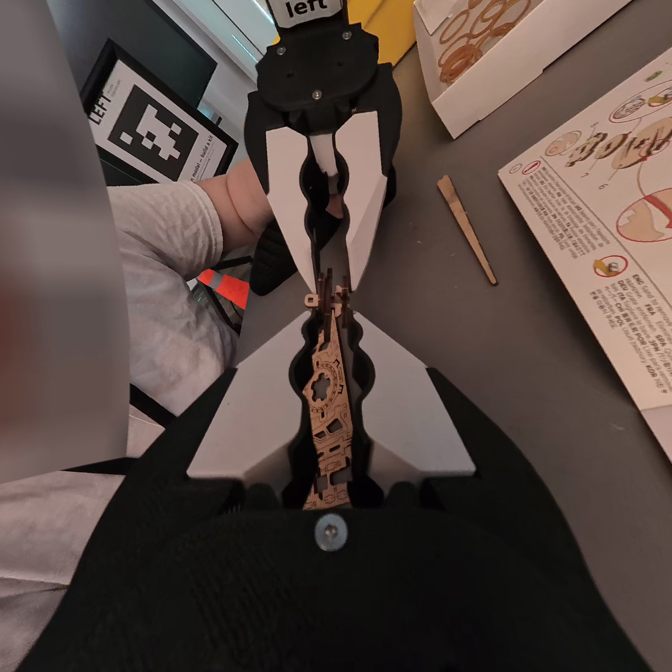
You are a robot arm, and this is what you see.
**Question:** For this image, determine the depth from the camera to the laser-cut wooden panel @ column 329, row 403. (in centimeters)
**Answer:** 21.0 centimeters

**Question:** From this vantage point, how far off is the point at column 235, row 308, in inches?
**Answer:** 90.9 inches

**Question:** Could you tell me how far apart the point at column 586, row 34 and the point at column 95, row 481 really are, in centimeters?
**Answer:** 47.0 centimeters

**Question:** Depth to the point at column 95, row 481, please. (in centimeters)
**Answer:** 24.7 centimeters

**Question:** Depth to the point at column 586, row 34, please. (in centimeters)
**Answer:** 16.0 centimeters

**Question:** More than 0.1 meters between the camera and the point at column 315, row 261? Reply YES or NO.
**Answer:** YES

